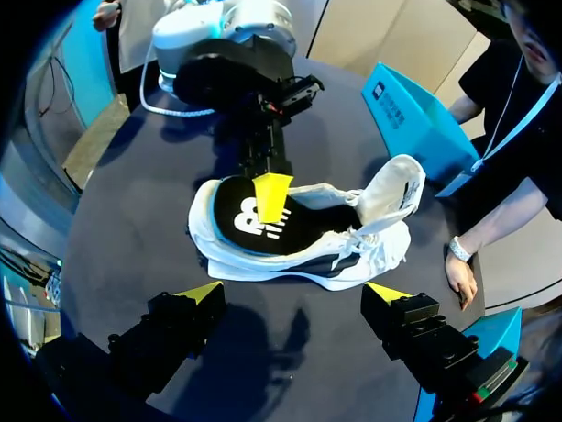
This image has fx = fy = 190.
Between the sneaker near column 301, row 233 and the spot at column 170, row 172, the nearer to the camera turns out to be the sneaker near column 301, row 233.
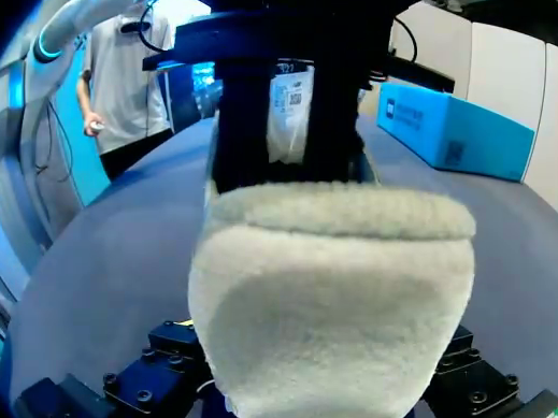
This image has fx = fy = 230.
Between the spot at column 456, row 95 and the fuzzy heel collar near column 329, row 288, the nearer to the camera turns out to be the fuzzy heel collar near column 329, row 288.
